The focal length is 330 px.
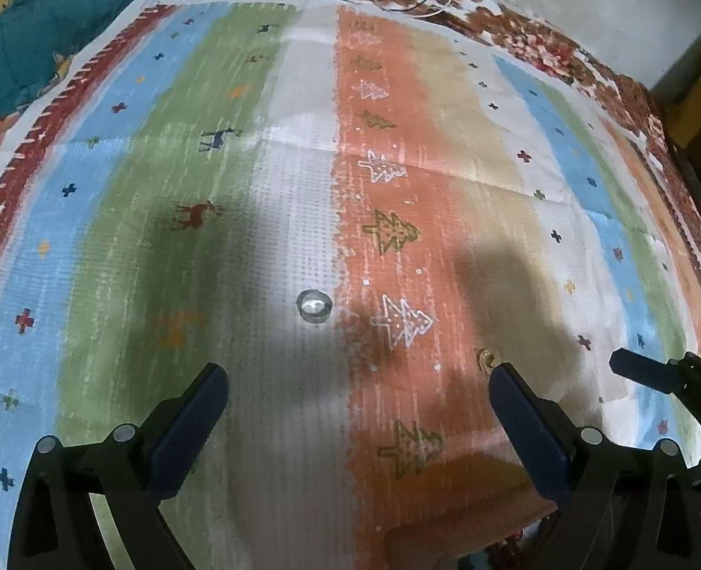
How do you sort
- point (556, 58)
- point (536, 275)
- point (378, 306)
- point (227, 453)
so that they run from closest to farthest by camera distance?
point (227, 453) < point (378, 306) < point (536, 275) < point (556, 58)

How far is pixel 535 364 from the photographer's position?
221mm

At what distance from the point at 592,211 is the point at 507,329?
0.26 metres

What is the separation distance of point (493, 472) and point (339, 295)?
16.2 cm

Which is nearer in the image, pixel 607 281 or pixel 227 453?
pixel 227 453

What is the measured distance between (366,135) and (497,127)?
0.662 ft

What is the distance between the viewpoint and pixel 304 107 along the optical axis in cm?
27.8

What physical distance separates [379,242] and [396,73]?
27.2 centimetres

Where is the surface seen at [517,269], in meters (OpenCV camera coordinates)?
(0.146, -0.013, 0.257)

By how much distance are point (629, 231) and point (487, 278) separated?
34.3cm

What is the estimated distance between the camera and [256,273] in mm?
199

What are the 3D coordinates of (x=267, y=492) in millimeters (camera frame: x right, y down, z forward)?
(-45, 111, 145)

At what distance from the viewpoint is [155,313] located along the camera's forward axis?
0.17 meters

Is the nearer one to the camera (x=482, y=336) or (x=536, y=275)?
(x=482, y=336)

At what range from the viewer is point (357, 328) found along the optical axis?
20.0 centimetres

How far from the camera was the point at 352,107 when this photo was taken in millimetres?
294

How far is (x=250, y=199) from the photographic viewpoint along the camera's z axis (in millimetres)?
221

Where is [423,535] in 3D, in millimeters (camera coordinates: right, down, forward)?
(42, 148, 146)

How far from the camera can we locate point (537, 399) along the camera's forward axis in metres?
0.08

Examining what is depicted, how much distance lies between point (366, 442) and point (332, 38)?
472 mm

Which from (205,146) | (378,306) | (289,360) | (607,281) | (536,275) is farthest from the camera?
(607,281)

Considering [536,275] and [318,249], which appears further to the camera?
[536,275]

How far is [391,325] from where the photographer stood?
207 millimetres
